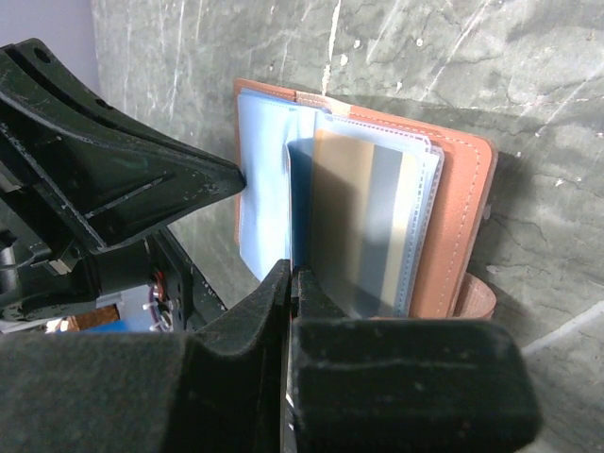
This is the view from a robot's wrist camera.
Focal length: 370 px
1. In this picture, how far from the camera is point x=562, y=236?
It's about 9.6 centimeters away.
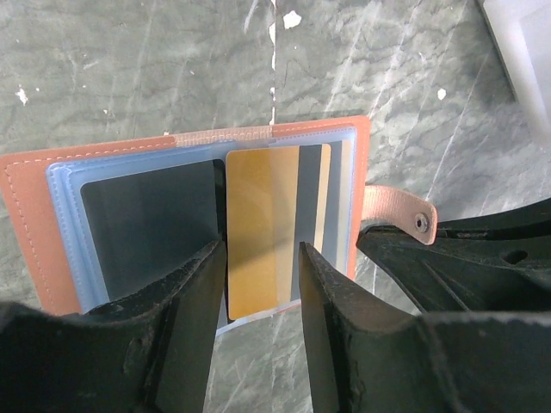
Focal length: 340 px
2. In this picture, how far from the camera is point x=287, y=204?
It's about 16.7 centimeters away.
